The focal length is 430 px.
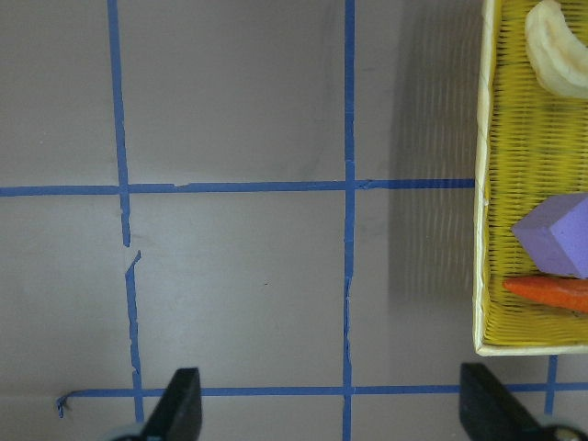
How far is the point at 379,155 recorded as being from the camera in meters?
0.452

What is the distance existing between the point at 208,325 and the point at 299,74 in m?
0.291

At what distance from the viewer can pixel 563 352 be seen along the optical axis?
0.403 meters

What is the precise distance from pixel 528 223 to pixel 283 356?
0.298 meters

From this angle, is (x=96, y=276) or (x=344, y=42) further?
(x=96, y=276)

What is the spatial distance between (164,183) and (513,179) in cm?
36.9

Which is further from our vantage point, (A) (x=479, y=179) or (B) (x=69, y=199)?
(B) (x=69, y=199)

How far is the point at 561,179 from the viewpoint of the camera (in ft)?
1.470

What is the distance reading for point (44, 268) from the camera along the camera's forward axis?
47.3 cm

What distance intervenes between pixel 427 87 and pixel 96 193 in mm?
369

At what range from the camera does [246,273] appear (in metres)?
0.472

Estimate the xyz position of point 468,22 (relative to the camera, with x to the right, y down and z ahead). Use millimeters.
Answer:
(176, -203, 432)

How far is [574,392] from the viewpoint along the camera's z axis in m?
0.491

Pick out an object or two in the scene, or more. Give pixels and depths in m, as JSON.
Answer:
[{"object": "yellow tray", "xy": [482, 184], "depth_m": 0.385}]

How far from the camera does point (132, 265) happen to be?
0.472 m

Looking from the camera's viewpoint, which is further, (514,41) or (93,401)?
(93,401)

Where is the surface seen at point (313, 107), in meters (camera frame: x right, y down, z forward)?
(0.019, -0.120, 0.445)

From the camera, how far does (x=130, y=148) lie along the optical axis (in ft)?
1.484
